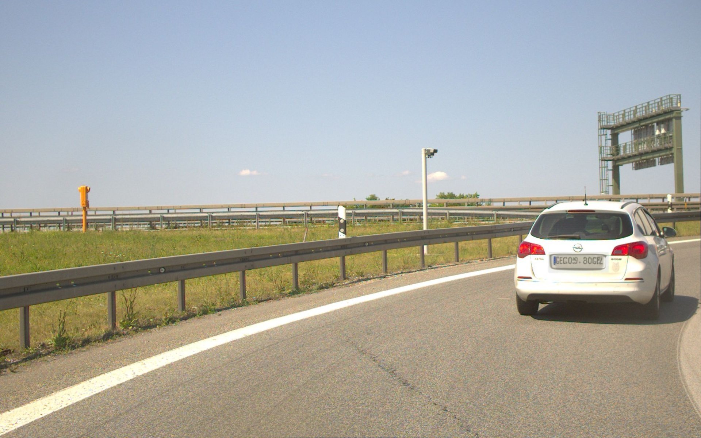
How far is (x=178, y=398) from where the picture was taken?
9286 millimetres

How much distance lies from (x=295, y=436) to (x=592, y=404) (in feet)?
8.62

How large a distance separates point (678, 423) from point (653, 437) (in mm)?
624

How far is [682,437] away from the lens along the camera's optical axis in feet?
26.7

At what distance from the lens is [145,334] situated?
13.2 metres

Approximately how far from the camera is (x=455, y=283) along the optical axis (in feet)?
68.9

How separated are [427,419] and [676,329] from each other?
6.99m

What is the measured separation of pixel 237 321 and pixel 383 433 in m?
6.78

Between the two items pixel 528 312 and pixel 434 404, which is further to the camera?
pixel 528 312

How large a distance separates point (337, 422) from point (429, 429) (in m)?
0.67

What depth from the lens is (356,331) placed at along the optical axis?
14.0 m

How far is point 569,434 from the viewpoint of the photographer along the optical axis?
26.8 ft

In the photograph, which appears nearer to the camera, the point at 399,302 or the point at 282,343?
the point at 282,343

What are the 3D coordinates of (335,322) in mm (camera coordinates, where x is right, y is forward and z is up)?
(-154, 14970, -1287)

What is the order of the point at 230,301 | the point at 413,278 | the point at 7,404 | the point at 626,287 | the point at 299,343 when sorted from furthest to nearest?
1. the point at 413,278
2. the point at 230,301
3. the point at 626,287
4. the point at 299,343
5. the point at 7,404

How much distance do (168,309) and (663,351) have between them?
21.9 feet

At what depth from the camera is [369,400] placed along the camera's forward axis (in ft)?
30.9

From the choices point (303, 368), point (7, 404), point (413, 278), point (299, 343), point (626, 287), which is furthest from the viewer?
point (413, 278)

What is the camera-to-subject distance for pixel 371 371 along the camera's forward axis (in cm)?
1096

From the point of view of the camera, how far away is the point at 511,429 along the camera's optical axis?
8.33 meters

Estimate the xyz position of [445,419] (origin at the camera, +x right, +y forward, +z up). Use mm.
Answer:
(676, 8725, -1420)

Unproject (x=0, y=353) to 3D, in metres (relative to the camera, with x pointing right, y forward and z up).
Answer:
(-3.23, 11.64, -1.29)

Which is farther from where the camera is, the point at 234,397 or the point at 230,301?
the point at 230,301
